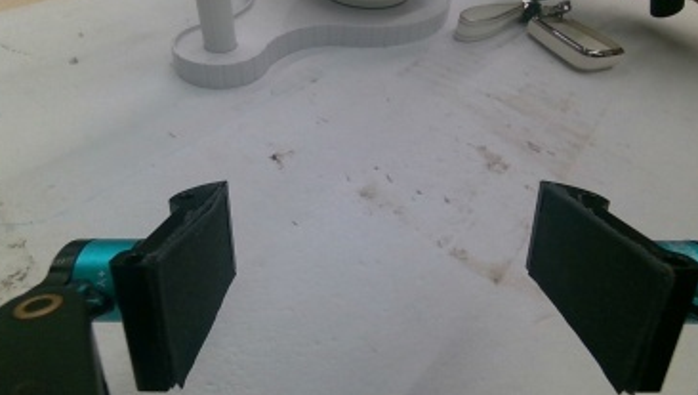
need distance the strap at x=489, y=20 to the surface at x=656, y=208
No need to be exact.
around 7 inches
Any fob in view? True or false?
true
